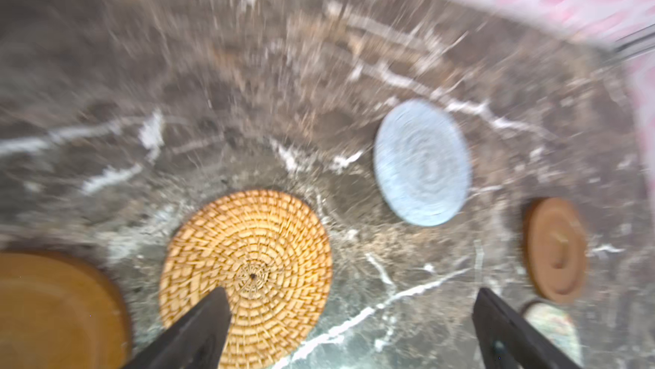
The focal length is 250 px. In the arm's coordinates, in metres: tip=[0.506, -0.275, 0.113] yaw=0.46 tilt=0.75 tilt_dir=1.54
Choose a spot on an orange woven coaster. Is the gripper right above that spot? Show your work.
Orange woven coaster: at (252, 246)
Going straight down, the gripper lands at: (293, 259)
Error right in the picture ≈ -0.028 m
Error up in the picture ≈ 0.009 m
Picture right, in the arm's axes = (cos(yaw), sin(yaw)) = (cos(0.46), sin(0.46)) = (0.896, 0.444)
Picture up, in the arm's axes = (-sin(yaw), cos(yaw)) = (-0.444, 0.896)
Move = error right × picture right + error up × picture up = -0.028 × (0.896, 0.444) + 0.009 × (-0.444, 0.896) = (-0.029, -0.004) m
Target = tip + move = (0.506, -0.275) + (-0.029, -0.004) = (0.477, -0.279) m
Distance to move = √((-0.029)² + (-0.004)²) = 0.029 m
Lined up (within 0.02 m)? 0.029 ≥ 0.02, so no
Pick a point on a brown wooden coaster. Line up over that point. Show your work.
Brown wooden coaster: at (556, 259)
Going straight down, the gripper lands at: (293, 259)
Error right in the picture ≈ 0.297 m
Error up in the picture ≈ -0.021 m
Picture right, in the arm's axes = (cos(yaw), sin(yaw)) = (cos(0.46), sin(0.46)) = (0.896, 0.444)
Picture up, in the arm's axes = (-sin(yaw), cos(yaw)) = (-0.444, 0.896)
Move = error right × picture right + error up × picture up = 0.297 × (0.896, 0.444) + (-0.021) × (-0.444, 0.896) = (0.275, 0.113) m
Target = tip + move = (0.506, -0.275) + (0.275, 0.113) = (0.781, -0.162) m
Distance to move = √(0.275² + 0.113²) = 0.297 m
Already lined up (within 0.02 m)? 0.297 ≥ 0.02, so no
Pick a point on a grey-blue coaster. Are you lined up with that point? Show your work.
Grey-blue coaster: at (422, 157)
Going straight down, the gripper lands at: (293, 259)
Error right in the picture ≈ 0.113 m
Error up in the picture ≈ 0.076 m
Picture right, in the arm's axes = (cos(yaw), sin(yaw)) = (cos(0.46), sin(0.46)) = (0.896, 0.444)
Picture up, in the arm's axes = (-sin(yaw), cos(yaw)) = (-0.444, 0.896)
Move = error right × picture right + error up × picture up = 0.113 × (0.896, 0.444) + 0.076 × (-0.444, 0.896) = (0.068, 0.118) m
Target = tip + move = (0.506, -0.275) + (0.068, 0.118) = (0.574, -0.157) m
Distance to move = √(0.068² + 0.118²) = 0.136 m
Lined up (within 0.02 m)? 0.136 ≥ 0.02, so no
